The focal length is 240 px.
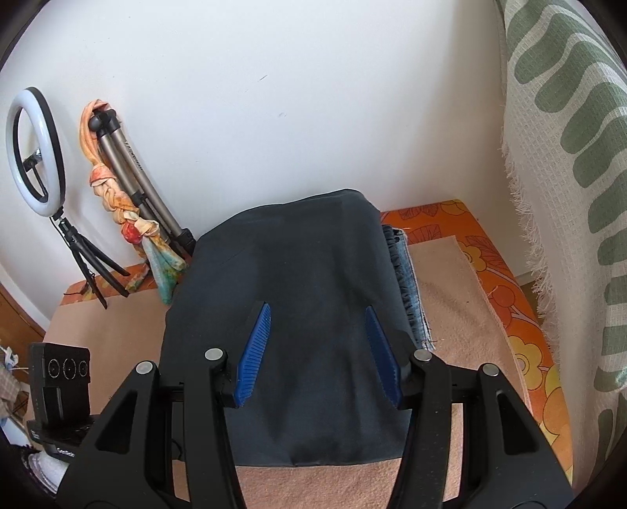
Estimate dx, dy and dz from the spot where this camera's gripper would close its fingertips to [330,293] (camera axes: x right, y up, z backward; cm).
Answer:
(1.1, 0.1, -5.3)

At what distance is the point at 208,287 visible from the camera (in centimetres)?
22.9

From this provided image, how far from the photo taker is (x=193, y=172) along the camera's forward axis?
31.7 centimetres

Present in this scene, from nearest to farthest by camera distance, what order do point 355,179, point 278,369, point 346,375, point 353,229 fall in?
point 346,375, point 278,369, point 353,229, point 355,179

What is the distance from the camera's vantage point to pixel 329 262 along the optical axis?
0.202m

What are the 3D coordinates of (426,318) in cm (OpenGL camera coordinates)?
(11.9, -7.6, -23.1)

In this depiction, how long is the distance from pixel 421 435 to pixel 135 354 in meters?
0.395

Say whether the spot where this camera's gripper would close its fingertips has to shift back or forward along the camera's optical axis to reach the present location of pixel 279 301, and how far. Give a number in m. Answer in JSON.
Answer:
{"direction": "forward", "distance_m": 0.069}

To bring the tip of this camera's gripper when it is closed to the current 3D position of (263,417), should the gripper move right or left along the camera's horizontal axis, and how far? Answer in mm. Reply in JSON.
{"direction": "left", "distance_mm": 37}

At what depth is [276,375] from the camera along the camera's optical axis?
0.518ft

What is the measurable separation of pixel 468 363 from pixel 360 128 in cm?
30.3

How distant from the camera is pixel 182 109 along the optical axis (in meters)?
0.252

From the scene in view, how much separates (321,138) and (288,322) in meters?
0.233

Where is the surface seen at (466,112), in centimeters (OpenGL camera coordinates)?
(21.7, 19.3, -25.5)

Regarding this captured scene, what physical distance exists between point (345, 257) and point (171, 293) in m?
0.291

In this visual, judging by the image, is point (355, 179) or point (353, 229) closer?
point (353, 229)

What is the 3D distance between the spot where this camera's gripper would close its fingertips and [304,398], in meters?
0.068

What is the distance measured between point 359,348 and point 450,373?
0.087 meters

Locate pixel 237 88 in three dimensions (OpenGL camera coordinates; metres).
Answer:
(-0.097, 0.198, -0.243)

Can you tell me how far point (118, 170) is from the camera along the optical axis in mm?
232

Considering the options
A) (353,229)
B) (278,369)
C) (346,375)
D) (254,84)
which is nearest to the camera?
(346,375)

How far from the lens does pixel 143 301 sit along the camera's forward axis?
1.146 ft

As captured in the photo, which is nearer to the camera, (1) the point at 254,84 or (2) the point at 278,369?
(2) the point at 278,369

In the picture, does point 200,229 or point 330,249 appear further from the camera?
point 200,229

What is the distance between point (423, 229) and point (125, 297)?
22.14 inches

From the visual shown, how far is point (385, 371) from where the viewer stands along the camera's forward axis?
0.080m

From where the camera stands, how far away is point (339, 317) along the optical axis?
0.166 metres
